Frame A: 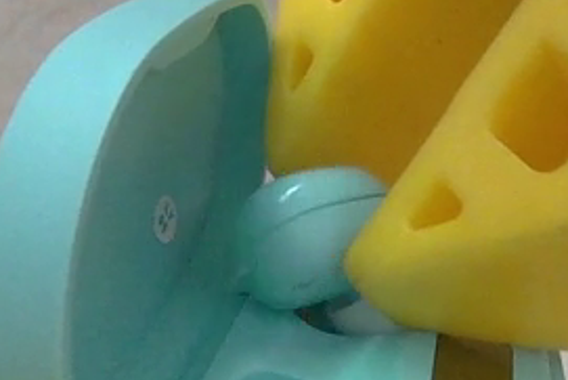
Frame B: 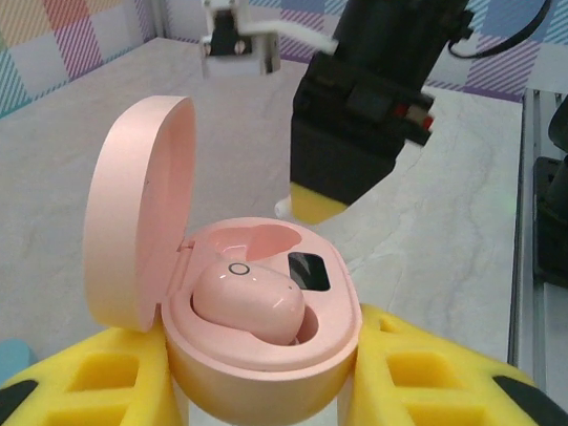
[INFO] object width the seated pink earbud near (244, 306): 0.5 in
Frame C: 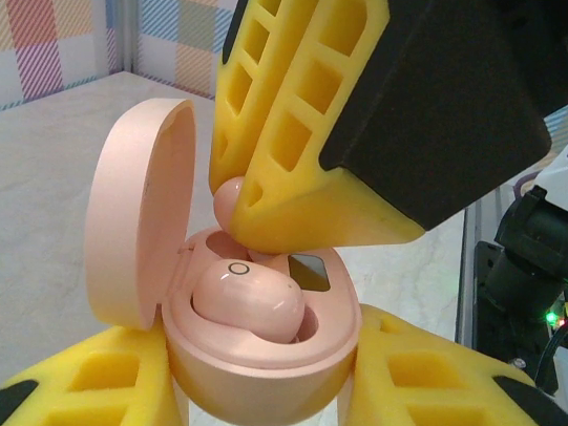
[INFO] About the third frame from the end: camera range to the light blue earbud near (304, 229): 3.4 in
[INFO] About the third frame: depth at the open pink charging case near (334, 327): 2.8 in
